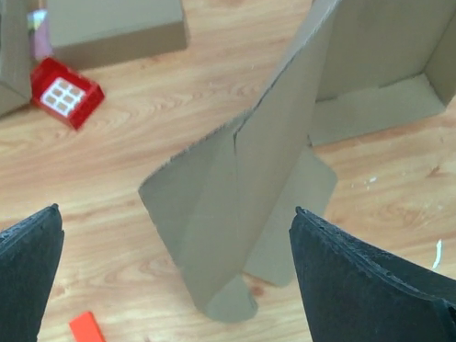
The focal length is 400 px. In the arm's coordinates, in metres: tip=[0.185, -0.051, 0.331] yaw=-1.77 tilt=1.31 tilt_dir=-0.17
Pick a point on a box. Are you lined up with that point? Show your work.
Box: at (404, 23)
Spot straight below the gripper: (202, 294)
Gap right in the image ≈ 0.229 m
Gap up in the image ≈ 0.286 m
Image right, in the arm's axes = (cos(yaw), sin(yaw)) = (cos(-1.77), sin(-1.77)) = (-0.198, -0.980)
Image up, in the arm's axes = (-sin(yaw), cos(yaw)) = (0.980, -0.198)
Move = gap right × image right + gap up × image up = 0.229 × (-0.198, -0.980) + 0.286 × (0.980, -0.198) = (0.235, -0.281) m
New position = tip + move = (0.185, -0.051) + (0.235, -0.281) = (0.420, -0.332) m
Distance to move = √(0.235² + (-0.281)²) = 0.366 m
Lined up (within 0.02 m)? 0.366 ≥ 0.02, so no
